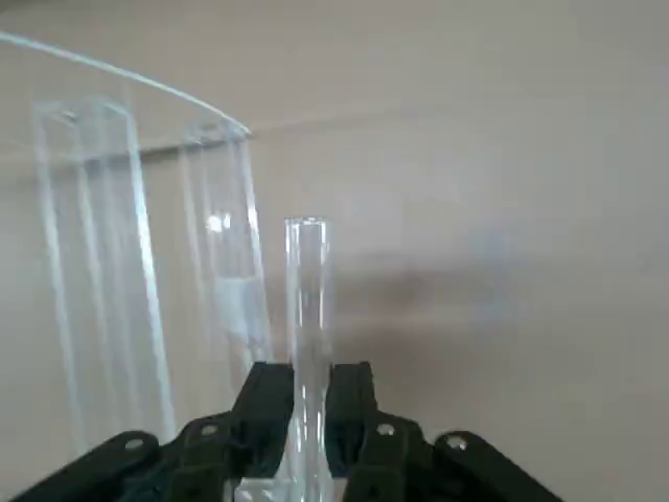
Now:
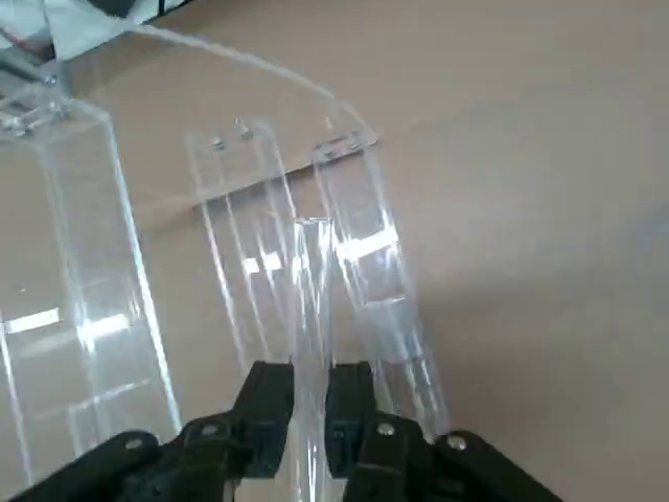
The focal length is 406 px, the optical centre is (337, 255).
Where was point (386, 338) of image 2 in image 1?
[230, 311]
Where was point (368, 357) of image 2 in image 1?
[212, 326]
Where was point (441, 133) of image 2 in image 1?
[302, 136]
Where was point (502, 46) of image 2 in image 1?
[365, 66]
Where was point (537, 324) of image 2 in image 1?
[355, 315]
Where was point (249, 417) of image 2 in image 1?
on the gripper
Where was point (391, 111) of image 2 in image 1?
[261, 108]
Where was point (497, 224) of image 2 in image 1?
[336, 225]
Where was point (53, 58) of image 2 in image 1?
out of view
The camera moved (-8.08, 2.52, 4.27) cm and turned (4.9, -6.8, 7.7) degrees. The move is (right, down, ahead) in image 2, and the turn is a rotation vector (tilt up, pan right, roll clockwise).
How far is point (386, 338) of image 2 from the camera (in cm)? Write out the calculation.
Match in image 1: (230, 311)
Lens distortion: small
Corrected for the turn = (230, 311) rotated by (-4.9, 6.8, -7.7) degrees = (289, 356)
Parallax in x = 289 - 386 = -97 px
Pixels from centre = 289 - 337 = -48 px
Depth = (focal length * move right - pixels from centre * move ahead) / parallax = (406 * (-8.08) - (-48) * 4.27) / (-97) = (-3280.48 - (-204.96)) / (-97) = -3075.52 / (-97) = 31.7 cm
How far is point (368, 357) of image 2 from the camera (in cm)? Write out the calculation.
Match in image 1: (212, 326)
Lens distortion: small
Corrected for the turn = (212, 326) rotated by (-4.9, 6.8, -7.7) degrees = (274, 373)
Parallax in x = 274 - 368 = -94 px
Pixels from centre = 274 - 337 = -63 px
Depth = (focal length * move right - pixels from centre * move ahead) / parallax = (406 * (-8.08) - (-63) * 4.27) / (-94) = (-3280.48 - (-269.01)) / (-94) = -3011.47 / (-94) = 32.0 cm
